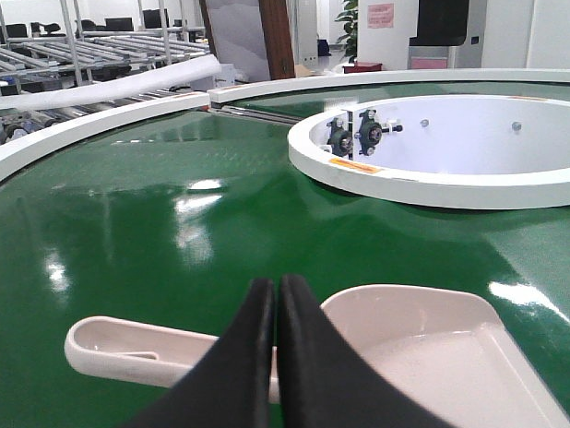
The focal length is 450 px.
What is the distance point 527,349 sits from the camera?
0.348 metres

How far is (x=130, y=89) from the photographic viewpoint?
1.695 meters

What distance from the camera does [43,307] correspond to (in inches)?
16.79

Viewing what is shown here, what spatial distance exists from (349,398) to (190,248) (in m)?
0.468

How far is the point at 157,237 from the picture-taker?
0.550 metres

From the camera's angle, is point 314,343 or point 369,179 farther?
point 369,179

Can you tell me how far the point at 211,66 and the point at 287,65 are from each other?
0.382 meters

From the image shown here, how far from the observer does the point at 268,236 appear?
53.9 centimetres

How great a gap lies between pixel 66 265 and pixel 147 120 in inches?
30.61

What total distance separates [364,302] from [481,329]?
9.9 centimetres

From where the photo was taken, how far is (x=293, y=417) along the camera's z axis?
0.082m

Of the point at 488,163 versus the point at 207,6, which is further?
the point at 207,6

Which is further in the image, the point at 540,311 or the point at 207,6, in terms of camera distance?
the point at 207,6

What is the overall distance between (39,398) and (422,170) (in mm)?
980

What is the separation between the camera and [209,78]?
1808 millimetres

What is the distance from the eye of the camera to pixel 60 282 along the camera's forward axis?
0.465 meters

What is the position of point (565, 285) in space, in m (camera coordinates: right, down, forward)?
(0.251, 0.064, 0.420)

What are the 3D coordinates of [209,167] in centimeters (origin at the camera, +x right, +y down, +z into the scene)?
(-13.2, -8.2, 79.4)

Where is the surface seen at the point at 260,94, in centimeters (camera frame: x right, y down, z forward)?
(-8.0, -38.9, 146.6)

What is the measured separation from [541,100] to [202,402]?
111.1 cm

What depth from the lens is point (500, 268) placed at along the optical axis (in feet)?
1.480

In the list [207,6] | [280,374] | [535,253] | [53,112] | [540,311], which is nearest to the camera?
[280,374]

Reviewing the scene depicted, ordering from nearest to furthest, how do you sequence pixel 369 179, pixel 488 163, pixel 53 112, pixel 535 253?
pixel 535 253, pixel 369 179, pixel 488 163, pixel 53 112
